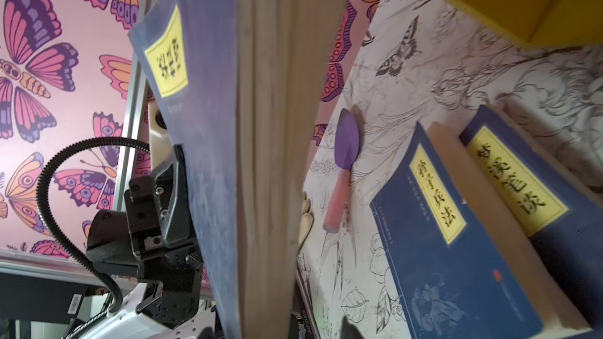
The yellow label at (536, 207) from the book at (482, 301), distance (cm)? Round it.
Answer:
7 centimeters or so.
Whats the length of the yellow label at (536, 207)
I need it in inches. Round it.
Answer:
It measures roughly 3 inches.
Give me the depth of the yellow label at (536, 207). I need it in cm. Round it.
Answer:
Close to 19 centimeters.
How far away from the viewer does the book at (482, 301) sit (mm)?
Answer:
195 millimeters.
